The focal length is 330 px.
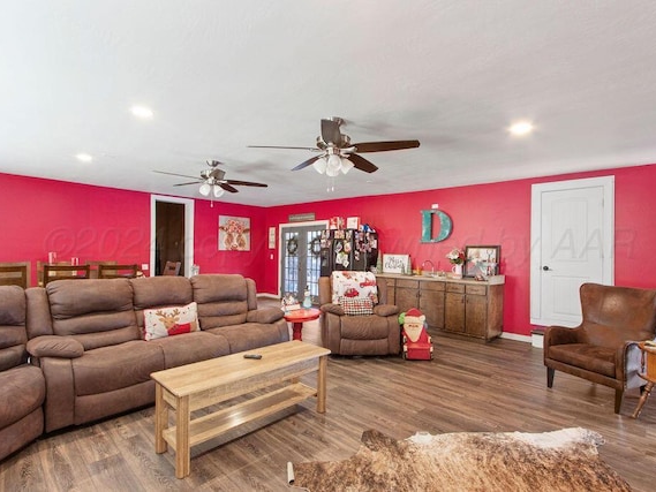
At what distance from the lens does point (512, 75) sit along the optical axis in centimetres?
204

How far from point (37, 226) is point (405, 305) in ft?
20.7

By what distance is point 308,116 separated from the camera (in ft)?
9.21

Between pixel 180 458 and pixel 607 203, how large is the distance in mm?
5280

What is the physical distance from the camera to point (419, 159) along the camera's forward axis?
3.98m

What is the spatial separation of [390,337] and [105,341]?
287 cm

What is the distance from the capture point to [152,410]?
2.77m

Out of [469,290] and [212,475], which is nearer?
[212,475]

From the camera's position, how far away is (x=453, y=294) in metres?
5.07

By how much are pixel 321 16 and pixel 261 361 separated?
2207mm

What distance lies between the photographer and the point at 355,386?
3.22 meters

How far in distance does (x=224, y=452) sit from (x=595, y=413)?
293cm

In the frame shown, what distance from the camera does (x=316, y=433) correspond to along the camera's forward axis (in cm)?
240

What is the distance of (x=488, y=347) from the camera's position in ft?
14.9

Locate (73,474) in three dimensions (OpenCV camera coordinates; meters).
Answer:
(-1.47, 1.32, 1.98)

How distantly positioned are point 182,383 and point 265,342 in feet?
4.85

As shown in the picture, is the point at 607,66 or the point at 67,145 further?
the point at 67,145

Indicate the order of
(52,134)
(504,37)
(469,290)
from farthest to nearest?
(469,290)
(52,134)
(504,37)

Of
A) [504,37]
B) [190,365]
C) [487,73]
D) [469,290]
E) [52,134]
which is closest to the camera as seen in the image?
[504,37]

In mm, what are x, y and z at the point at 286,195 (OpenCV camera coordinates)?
(-857, -1062, 7002)

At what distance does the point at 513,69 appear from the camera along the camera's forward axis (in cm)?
198

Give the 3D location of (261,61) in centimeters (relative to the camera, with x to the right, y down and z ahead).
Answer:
(-40, -110, 201)

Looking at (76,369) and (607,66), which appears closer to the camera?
(607,66)
